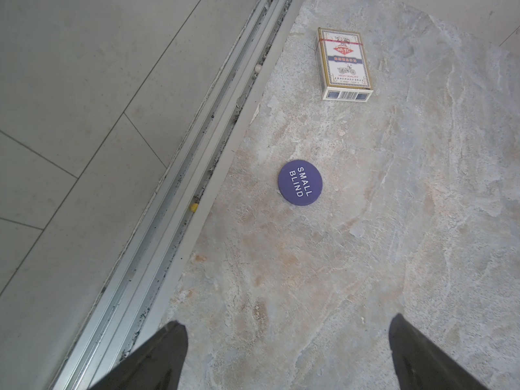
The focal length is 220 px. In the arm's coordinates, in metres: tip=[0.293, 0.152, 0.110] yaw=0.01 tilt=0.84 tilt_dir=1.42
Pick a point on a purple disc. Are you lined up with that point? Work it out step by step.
Purple disc: pixel (299, 182)
Where the gripper would land if lowered straight down: (269, 309)
Error right in the picture ≈ 0.027 m
Error up in the picture ≈ 0.112 m
Picture right, in the arm's axes = (cos(yaw), sin(yaw)) = (cos(0.01), sin(0.01)) = (1.000, 0.010)
Picture up, in the arm's axes = (-sin(yaw), cos(yaw)) = (-0.010, 1.000)
Move = error right · picture right + error up · picture up = 0.027 · (1.000, 0.010) + 0.112 · (-0.010, 1.000) = (0.026, 0.112) m
Goal = tip + move = (0.293, 0.152) + (0.026, 0.112) = (0.319, 0.264) m
Length of the move = √(0.026² + 0.112²) = 0.115 m
Lined up (within 0.02 m)? 0.115 ≥ 0.02, so no
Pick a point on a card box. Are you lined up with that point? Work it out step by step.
Card box: pixel (344, 64)
Where the gripper would land if lowered straight down: (269, 309)
Error right in the picture ≈ 0.084 m
Error up in the picture ≈ 0.255 m
Picture right, in the arm's axes = (cos(yaw), sin(yaw)) = (cos(0.01), sin(0.01)) = (1.000, 0.010)
Picture up, in the arm's axes = (-sin(yaw), cos(yaw)) = (-0.010, 1.000)
Move = error right · picture right + error up · picture up = 0.084 · (1.000, 0.010) + 0.255 · (-0.010, 1.000) = (0.081, 0.256) m
Goal = tip + move = (0.293, 0.152) + (0.081, 0.256) = (0.374, 0.408) m
Length of the move = √(0.081² + 0.256²) = 0.269 m
Lined up (within 0.02 m)? 0.269 ≥ 0.02, so no
